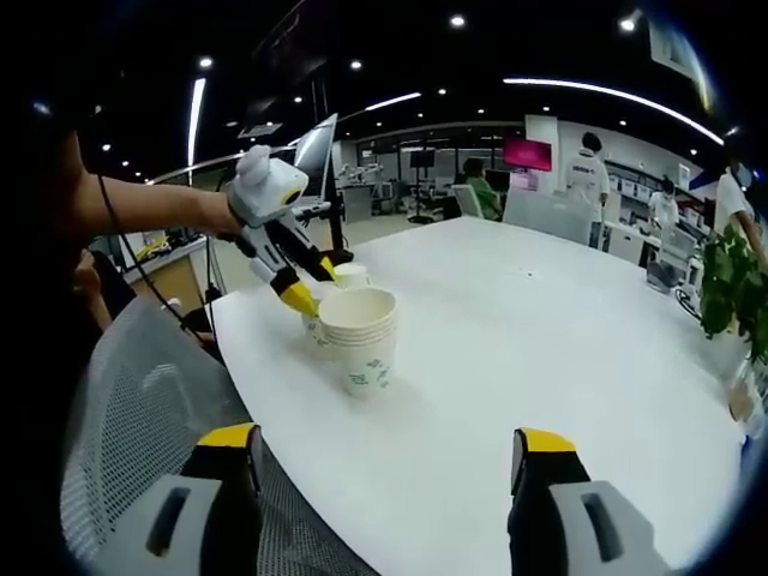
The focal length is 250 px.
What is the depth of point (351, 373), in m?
0.251
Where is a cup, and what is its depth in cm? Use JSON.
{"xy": [369, 342], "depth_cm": 22.9}
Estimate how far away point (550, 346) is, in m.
0.313
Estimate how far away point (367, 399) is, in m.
0.265
